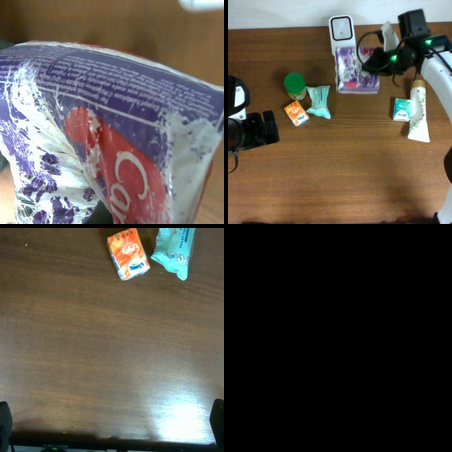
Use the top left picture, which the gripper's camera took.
<question>Estimate the camera's range to the spot at (115, 37). Roughly is fine. Reply in plain English.</question>
<answer>The spot at (115, 37) is at a depth of 36 cm.</answer>
<question>Estimate the real-world distance between the spot at (57, 32) and the spot at (23, 27). Roughly is fine. Reply in plain English.</question>
<answer>distance from the spot at (57, 32) to the spot at (23, 27) is roughly 17 cm</answer>
<question>What depth would a depth sensor at the camera report for the spot at (23, 27)? Roughly is fine. Reply in plain English.</question>
<answer>The spot at (23, 27) is at a depth of 60 cm.</answer>
<question>Now find how far the spot at (153, 11) is from the spot at (2, 186). Roughly is fine. Reply in plain English.</question>
<answer>From the spot at (2, 186) to the spot at (153, 11) it is 65 cm.</answer>
<question>Compare the spot at (153, 11) with the spot at (57, 32): which one is closer to the camera? Reply in plain English.</question>
<answer>When the spot at (153, 11) and the spot at (57, 32) are compared by distance to the camera, the closer is the spot at (153, 11).</answer>
<question>Checking: how far is the spot at (2, 186) from my camera right now? Roughly is fine. Reply in plain English.</question>
<answer>Seen from the camera, the spot at (2, 186) lies at a depth of 66 cm.</answer>
